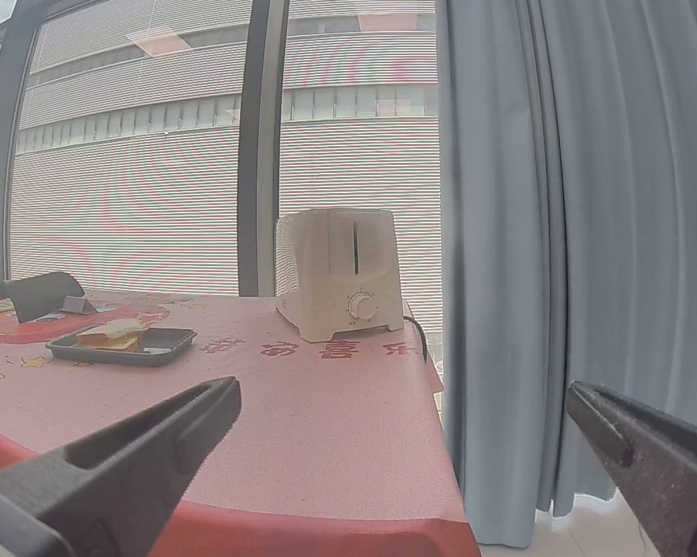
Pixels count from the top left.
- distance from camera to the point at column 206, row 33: 1.059 meters
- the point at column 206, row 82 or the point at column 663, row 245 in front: the point at column 663, row 245
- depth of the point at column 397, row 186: 1.013 meters
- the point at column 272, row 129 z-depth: 1.041 meters
